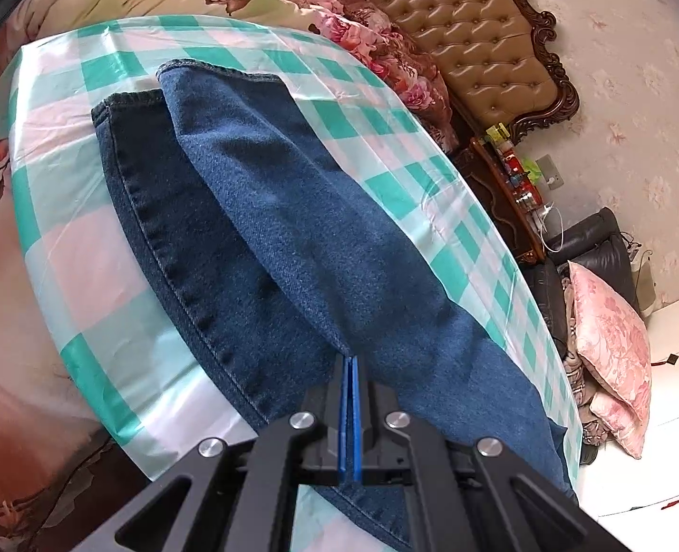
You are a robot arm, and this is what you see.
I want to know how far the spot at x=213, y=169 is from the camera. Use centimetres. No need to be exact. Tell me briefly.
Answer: About 15 centimetres from the camera.
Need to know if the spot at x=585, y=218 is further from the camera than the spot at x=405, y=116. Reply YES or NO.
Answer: YES
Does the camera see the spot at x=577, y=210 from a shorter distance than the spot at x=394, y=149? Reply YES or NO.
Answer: NO
